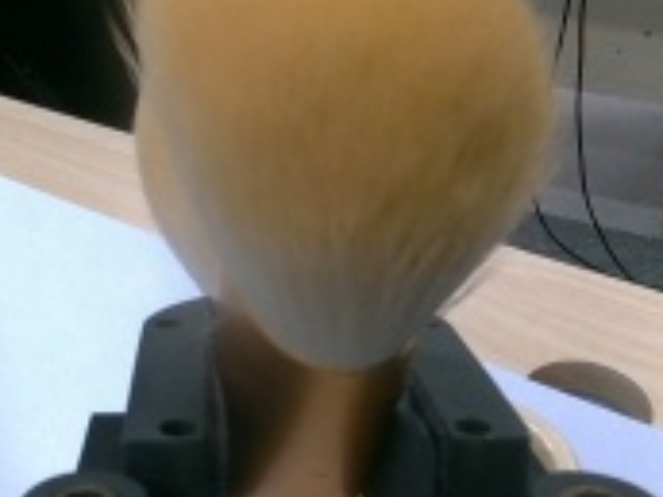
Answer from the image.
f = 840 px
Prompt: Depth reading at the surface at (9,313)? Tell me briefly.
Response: The camera is 36.4 cm from the surface at (9,313).

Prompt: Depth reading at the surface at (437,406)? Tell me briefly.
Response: The camera is 8.3 cm from the surface at (437,406).

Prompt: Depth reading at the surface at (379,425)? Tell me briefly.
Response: The camera is 9.3 cm from the surface at (379,425).

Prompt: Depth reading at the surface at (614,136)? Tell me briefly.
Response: The camera is 144.9 cm from the surface at (614,136).

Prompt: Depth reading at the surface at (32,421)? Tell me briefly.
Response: The camera is 31.1 cm from the surface at (32,421).

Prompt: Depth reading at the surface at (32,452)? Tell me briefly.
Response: The camera is 29.7 cm from the surface at (32,452).

